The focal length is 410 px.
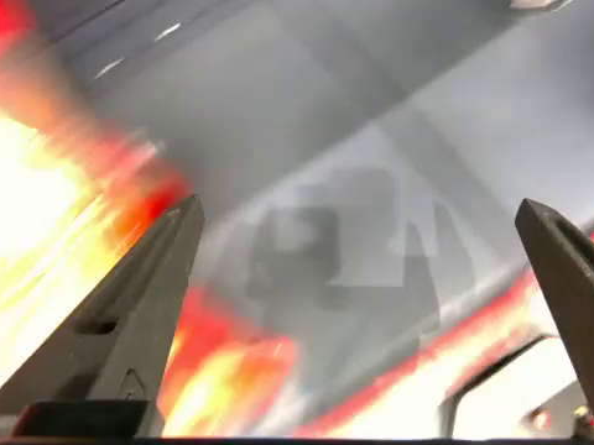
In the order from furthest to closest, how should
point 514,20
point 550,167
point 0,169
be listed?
point 514,20, point 550,167, point 0,169

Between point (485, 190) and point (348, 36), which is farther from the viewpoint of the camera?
point (348, 36)

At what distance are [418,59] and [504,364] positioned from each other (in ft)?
0.699

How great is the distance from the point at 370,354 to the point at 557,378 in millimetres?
108

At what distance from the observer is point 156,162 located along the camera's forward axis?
30.9 centimetres

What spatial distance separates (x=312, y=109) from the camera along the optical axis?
0.297m

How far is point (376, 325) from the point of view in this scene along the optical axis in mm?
234

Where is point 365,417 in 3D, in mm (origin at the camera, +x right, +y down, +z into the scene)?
(38, 109, 223)

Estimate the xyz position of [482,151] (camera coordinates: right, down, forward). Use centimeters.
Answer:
(12.1, -4.6, 25.7)

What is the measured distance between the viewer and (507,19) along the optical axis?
0.287 meters

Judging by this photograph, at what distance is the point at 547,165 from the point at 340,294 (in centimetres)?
15.4

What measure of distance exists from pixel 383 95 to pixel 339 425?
0.217 meters

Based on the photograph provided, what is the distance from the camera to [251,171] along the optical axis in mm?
290

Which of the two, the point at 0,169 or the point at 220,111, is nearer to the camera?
the point at 0,169

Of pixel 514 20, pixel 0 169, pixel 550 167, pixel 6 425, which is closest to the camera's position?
pixel 6 425

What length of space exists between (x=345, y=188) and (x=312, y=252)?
0.049 metres

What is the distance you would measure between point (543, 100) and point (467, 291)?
14.2 cm

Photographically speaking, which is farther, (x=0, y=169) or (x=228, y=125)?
(x=228, y=125)

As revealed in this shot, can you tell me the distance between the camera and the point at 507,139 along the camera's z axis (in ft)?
0.841

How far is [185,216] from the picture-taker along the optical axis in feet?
0.380

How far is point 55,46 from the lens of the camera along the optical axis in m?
0.303

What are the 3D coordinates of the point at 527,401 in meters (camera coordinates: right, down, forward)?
(0.129, 0.101, 0.216)

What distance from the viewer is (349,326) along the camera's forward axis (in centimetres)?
23.7
